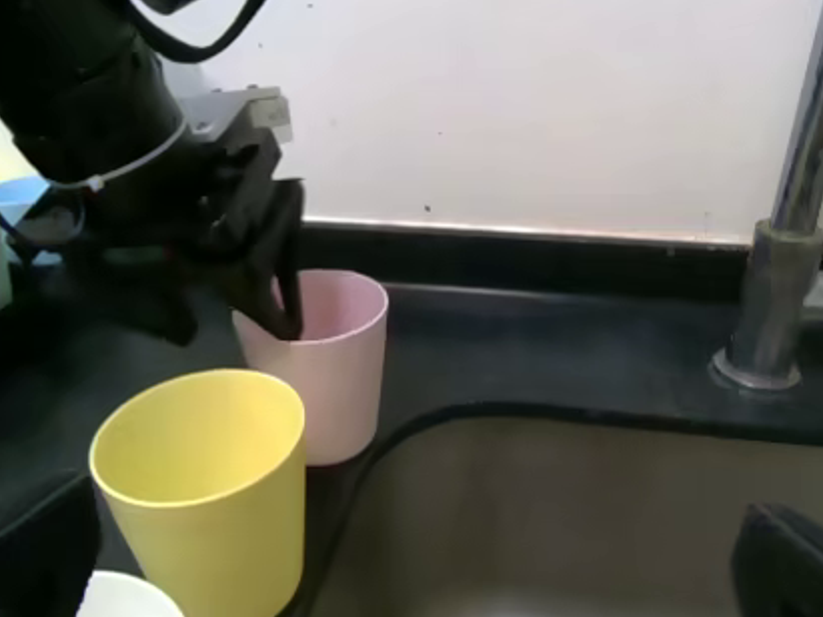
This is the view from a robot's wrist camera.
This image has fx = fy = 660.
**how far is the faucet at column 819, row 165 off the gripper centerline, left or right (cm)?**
Estimate: 20 centimetres right.

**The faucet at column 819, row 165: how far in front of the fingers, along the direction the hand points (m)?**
Approx. 0.25 metres.

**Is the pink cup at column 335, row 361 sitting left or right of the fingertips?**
Going by the photo, left.

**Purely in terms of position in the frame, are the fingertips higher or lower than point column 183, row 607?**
The fingertips are higher in the frame.

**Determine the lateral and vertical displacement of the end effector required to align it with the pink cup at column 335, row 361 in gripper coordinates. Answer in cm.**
Go 4 centimetres left and 10 centimetres down.

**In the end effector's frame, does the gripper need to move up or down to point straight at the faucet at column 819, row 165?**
Go down.

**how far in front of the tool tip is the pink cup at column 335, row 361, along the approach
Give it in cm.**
17 centimetres along the approach axis.

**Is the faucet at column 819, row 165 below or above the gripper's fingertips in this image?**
The faucet at column 819, row 165 appears above the gripper's fingertips in the image.

